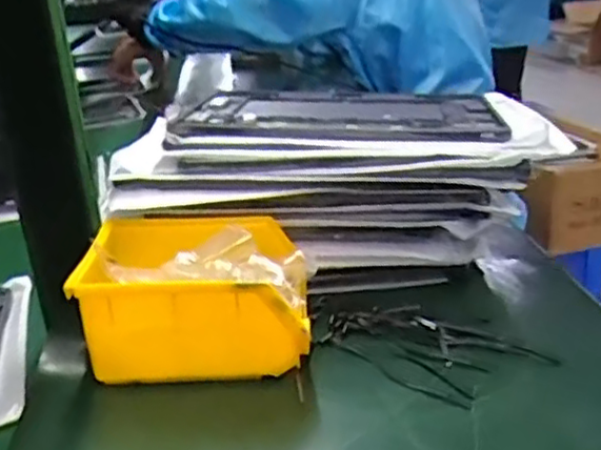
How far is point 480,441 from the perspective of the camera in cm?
38.4

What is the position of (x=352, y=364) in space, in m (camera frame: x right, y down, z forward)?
(0.033, 0.089, 0.457)

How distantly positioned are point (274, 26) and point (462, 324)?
2.522ft

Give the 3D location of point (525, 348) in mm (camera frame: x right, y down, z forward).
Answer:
(149, 82, 470)

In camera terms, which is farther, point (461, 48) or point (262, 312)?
point (461, 48)

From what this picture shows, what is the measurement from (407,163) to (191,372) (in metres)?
0.208

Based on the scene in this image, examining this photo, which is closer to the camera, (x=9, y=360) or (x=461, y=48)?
(x=9, y=360)

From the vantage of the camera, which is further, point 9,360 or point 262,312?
point 9,360

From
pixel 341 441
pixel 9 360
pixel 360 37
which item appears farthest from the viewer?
pixel 360 37

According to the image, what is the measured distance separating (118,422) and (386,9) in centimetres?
88.5

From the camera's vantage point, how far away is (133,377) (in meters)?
0.440

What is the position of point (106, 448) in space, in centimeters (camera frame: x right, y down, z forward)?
(-10.6, 12.3, 39.7)

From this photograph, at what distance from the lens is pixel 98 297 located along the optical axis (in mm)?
413

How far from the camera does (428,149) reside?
51.1 cm

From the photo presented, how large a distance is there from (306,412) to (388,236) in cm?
16.9

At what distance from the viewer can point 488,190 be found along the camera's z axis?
0.520m

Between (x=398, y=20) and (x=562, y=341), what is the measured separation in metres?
0.791

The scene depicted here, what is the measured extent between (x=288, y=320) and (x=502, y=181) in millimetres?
200

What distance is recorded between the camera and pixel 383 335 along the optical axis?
0.486m

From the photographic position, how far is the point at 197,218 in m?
0.500

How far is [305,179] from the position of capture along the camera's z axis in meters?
0.509

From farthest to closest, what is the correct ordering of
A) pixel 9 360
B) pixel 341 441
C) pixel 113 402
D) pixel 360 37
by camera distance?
pixel 360 37, pixel 9 360, pixel 113 402, pixel 341 441

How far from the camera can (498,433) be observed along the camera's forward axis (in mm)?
387
